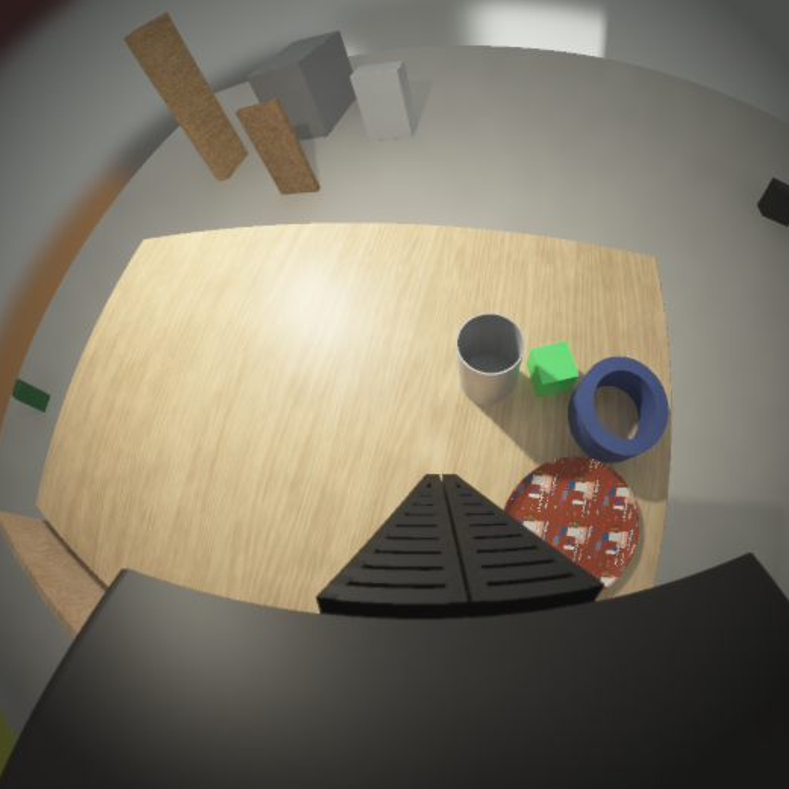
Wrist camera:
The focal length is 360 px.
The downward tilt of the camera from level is 67°.
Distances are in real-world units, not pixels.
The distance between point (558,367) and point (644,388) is 10.7 centimeters.
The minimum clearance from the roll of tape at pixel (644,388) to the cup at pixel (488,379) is 6.8 centimeters.
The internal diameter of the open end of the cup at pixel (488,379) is 6.3 centimeters.
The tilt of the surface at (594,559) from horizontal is 0°.
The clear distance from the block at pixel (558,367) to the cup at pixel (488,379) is 1.7 centimeters.
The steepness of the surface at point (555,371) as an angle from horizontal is 1°.
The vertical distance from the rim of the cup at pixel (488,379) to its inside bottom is 9.0 centimeters.
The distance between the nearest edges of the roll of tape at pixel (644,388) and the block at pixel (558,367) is 0.5 centimeters.
